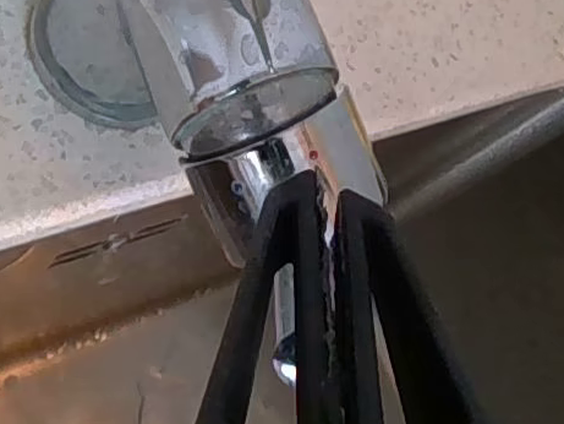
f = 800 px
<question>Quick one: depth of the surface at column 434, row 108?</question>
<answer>33.0 centimetres</answer>
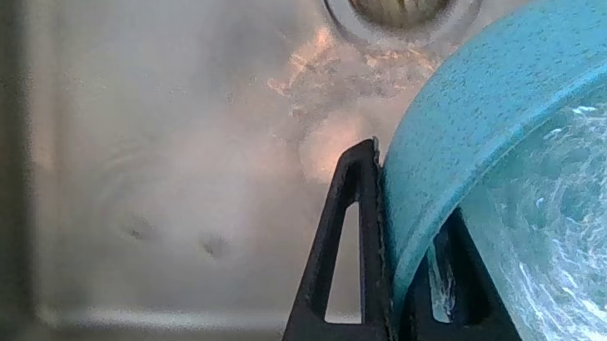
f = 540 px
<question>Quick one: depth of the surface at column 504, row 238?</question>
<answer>14.1 centimetres</answer>
